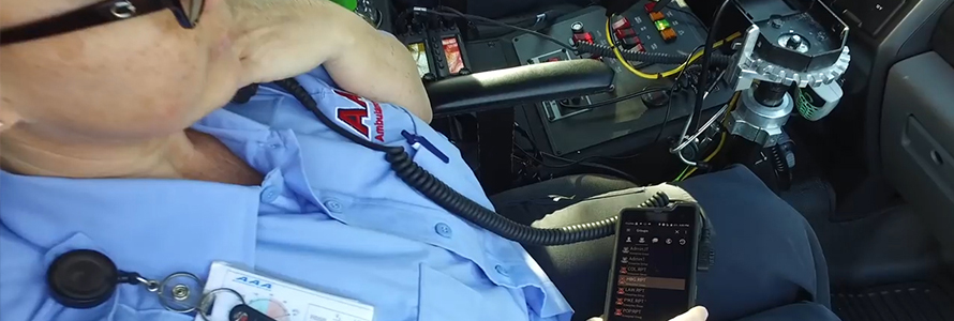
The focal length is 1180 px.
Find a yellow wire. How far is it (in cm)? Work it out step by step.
Position in the image: (664, 73)
Endpoints: (613, 54), (741, 34)
Apparent span = √((741 - 613)² + (54 - 34)²) = 130 px
Real span ≈ 18.2 cm
Distance = focal length · real span / apparent span = 1180 · 18.2 / 130 = 165.2 cm
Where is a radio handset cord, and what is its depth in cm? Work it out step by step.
Position in the image: (461, 200)
Endpoints: (278, 85), (705, 232)
Apparent span = √((705 - 278)² + (232 - 85)²) = 452 px
Real span ≈ 49.4 cm
Distance = focal length · real span / apparent span = 1180 · 49.4 / 452 = 129.0 cm
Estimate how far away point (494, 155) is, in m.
1.460
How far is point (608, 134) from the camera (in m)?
1.705
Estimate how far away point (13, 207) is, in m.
1.040
